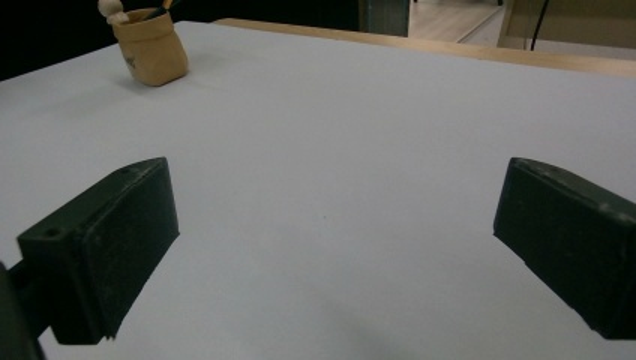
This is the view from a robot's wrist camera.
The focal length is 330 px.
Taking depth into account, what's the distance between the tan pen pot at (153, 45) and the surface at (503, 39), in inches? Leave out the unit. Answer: 56.7
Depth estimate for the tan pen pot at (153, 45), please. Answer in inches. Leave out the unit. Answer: 15.3
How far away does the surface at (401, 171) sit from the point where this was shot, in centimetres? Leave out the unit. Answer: 23.4
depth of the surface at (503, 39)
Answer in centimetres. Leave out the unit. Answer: 135.4
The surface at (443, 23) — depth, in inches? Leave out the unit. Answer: 102.7
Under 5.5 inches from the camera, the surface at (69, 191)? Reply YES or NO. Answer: NO
